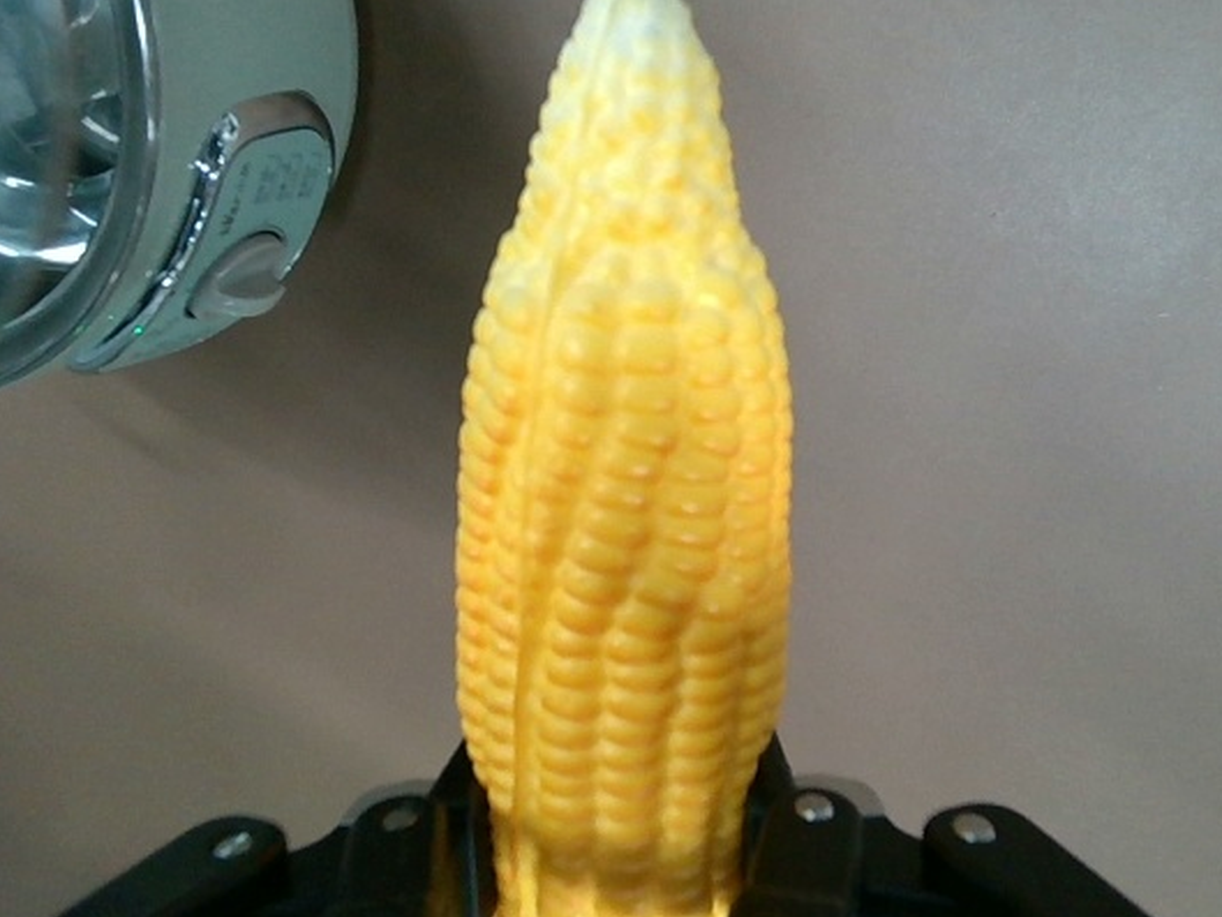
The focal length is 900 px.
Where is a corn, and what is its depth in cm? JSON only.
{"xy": [622, 543], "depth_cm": 10.1}
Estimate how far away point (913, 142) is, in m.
0.341
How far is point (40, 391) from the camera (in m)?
0.436
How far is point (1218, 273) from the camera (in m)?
0.343
